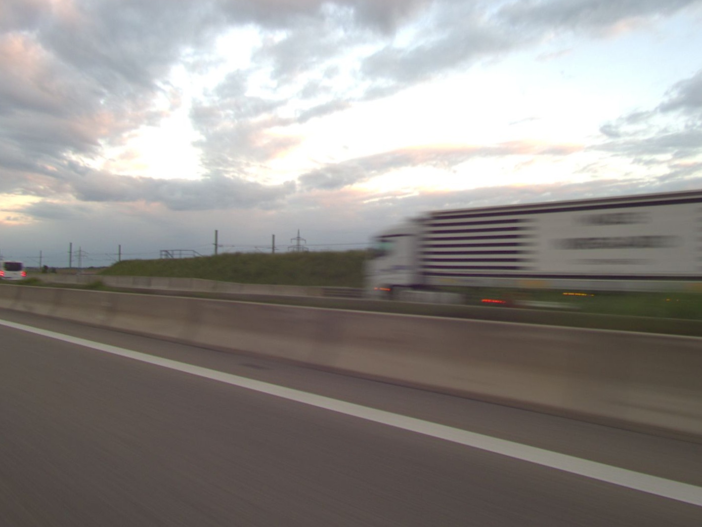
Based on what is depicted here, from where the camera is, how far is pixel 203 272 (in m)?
49.6

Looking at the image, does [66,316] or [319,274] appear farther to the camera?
[319,274]

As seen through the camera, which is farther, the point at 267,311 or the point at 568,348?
the point at 267,311

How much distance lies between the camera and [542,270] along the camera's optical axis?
17223mm

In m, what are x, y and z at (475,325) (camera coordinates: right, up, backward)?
(1.38, -0.66, -5.64)

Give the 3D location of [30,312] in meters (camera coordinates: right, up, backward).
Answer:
(-9.61, -1.40, -14.88)

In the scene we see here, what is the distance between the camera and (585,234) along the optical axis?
644 inches

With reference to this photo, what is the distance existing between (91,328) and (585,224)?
14668 millimetres

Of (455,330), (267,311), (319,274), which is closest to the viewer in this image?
(455,330)

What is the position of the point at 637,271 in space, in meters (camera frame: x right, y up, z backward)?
(8.57, -0.22, -15.36)

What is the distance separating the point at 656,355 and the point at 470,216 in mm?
14315

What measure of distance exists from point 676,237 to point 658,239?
45 centimetres

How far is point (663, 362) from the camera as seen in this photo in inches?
176

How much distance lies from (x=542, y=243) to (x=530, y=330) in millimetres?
12835

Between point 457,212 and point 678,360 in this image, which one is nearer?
point 678,360

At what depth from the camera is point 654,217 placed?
1511cm

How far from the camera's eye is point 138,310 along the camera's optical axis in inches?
423

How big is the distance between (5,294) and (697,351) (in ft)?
64.3

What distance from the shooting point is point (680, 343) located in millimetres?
4444

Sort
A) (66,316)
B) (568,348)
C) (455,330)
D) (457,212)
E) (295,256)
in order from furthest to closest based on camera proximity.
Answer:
(295,256) → (457,212) → (66,316) → (455,330) → (568,348)

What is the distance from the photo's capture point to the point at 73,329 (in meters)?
11.8

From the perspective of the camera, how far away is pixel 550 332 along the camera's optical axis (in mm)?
5136

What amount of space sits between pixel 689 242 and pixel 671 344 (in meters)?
12.2
